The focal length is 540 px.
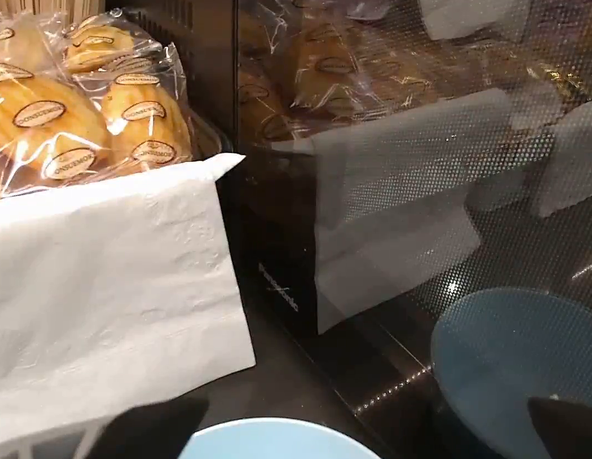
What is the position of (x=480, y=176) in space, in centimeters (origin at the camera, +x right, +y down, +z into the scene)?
(6.2, -1.9, 17.6)

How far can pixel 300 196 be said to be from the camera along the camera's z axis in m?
0.282

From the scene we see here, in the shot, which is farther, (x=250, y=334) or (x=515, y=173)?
(x=250, y=334)

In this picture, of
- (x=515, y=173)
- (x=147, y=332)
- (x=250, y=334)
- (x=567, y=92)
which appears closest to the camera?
(x=567, y=92)

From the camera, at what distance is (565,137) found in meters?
0.145

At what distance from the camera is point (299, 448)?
225mm

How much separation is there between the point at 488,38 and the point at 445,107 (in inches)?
1.08

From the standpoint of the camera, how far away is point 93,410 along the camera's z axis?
0.259 m

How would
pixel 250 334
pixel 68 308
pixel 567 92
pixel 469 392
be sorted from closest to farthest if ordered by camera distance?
pixel 567 92 → pixel 469 392 → pixel 68 308 → pixel 250 334

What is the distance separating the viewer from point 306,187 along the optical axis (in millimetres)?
274

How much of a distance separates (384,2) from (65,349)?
0.201 m

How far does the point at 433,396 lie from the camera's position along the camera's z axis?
10.57 inches

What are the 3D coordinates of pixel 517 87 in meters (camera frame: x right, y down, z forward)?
(0.065, -0.043, 0.153)

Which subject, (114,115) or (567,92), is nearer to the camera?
(567,92)

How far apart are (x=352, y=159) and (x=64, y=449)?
170 millimetres

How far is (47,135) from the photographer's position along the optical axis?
0.252m

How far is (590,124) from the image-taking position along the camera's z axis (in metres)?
0.137

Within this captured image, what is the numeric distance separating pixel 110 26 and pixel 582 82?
1.048 feet

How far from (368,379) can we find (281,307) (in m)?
0.072

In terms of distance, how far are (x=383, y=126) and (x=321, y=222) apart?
7.9 centimetres

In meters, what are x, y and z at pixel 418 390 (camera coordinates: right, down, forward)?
(0.064, 0.085, 0.276)

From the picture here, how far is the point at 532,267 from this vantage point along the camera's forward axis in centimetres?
17.0
